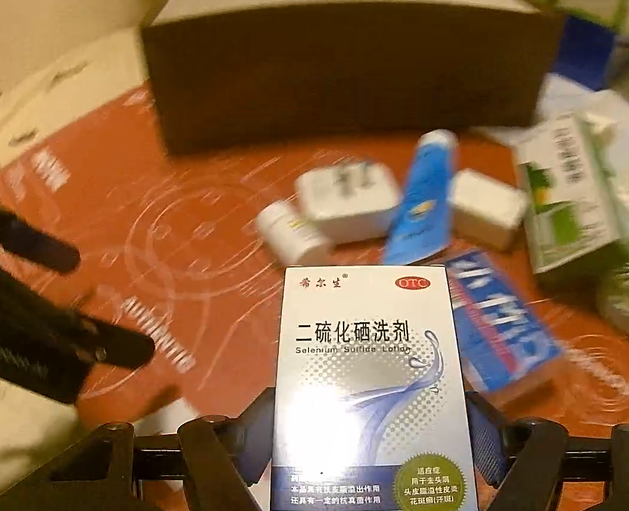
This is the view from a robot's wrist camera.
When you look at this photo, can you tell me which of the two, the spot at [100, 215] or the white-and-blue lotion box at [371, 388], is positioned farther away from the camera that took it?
the spot at [100, 215]
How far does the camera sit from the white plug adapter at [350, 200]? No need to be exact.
0.27 m
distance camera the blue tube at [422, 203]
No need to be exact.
0.27 m
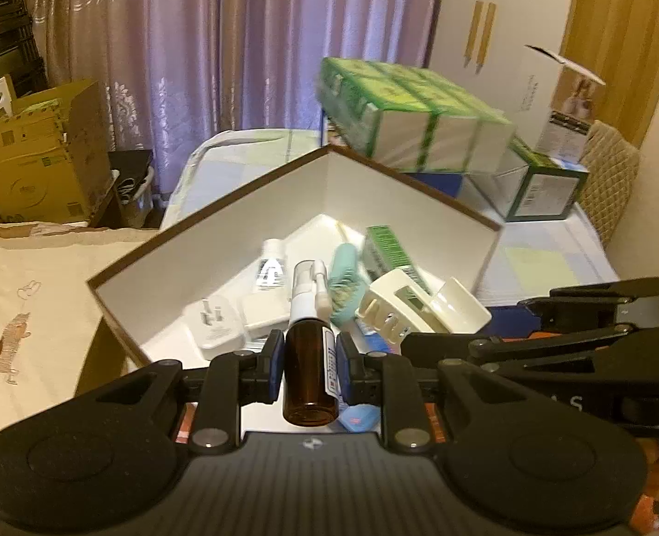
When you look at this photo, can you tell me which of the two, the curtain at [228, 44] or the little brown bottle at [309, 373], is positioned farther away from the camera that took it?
the curtain
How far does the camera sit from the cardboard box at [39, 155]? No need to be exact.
0.68 m
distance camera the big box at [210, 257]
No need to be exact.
0.34 m
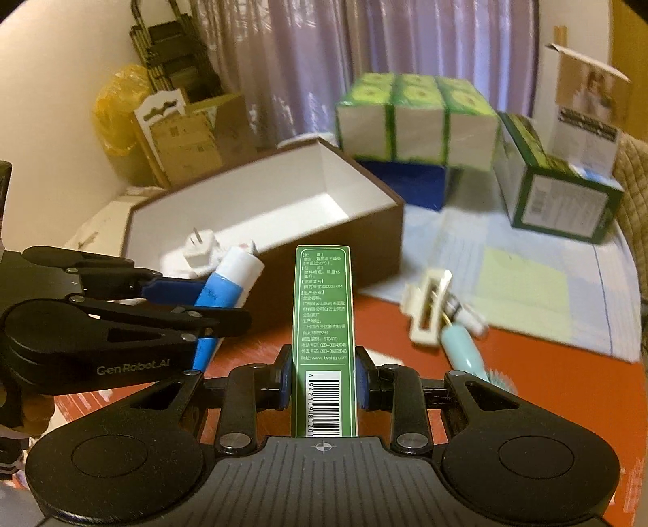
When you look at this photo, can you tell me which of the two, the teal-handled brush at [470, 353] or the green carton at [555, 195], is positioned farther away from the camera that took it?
the green carton
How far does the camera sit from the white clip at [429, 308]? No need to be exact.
0.33 m
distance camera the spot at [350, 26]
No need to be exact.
1.03 m
